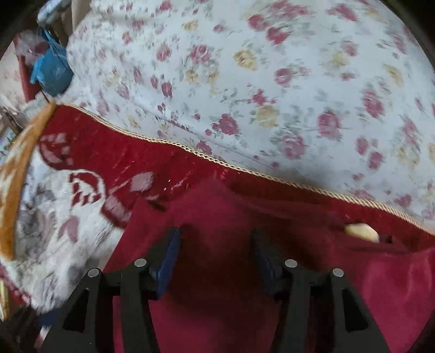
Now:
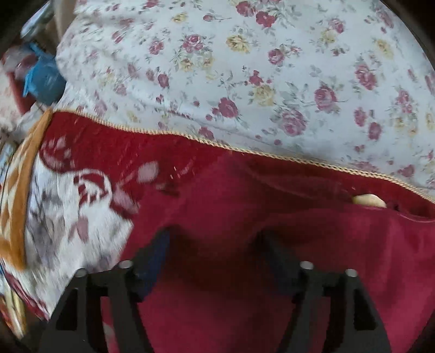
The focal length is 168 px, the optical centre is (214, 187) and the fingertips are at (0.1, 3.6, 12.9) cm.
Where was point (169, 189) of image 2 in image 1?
[160, 202]
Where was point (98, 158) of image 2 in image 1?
[95, 159]
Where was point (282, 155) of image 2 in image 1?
[279, 177]
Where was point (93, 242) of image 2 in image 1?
[81, 244]
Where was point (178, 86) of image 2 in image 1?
[180, 97]
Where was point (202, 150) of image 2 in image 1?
[198, 165]
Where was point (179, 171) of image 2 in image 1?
[173, 185]
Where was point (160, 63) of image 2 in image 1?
[166, 71]
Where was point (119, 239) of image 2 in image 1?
[106, 245]
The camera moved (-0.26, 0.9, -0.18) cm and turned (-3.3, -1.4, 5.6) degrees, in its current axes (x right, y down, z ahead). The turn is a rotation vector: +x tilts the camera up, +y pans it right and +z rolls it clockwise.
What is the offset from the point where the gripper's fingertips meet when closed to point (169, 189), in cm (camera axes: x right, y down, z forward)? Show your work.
Same point in image 1: (160, 202)
Lens distortion: small
Corrected for the turn = (160, 202) rotated by (3.3, 1.4, -5.6) degrees = (166, 197)
Shift in y = 197 - 189 = 8 px, too small to triangulate
Estimated depth: about 18.7 cm
Right of the camera: about -5.2 cm
Down from the camera: about 0.3 cm
Offset = (right, down, depth) - fingertips = (-5.2, 0.3, 18.7) - (0.1, 3.6, 12.9) = (-5.3, -3.3, 5.8) cm
Between the fingers? no
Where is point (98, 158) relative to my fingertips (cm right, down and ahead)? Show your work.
Same point in image 1: (95, 159)
Lens distortion: too large to triangulate
Estimated depth: about 25.2 cm
Right of the camera: about -21.5 cm
Down from the camera: about -5.3 cm
Offset = (right, down, depth) - fingertips = (-21.5, -5.3, 25.2) - (0.1, 3.6, 12.9) = (-21.6, -8.9, 12.3) cm
Between the fingers? no
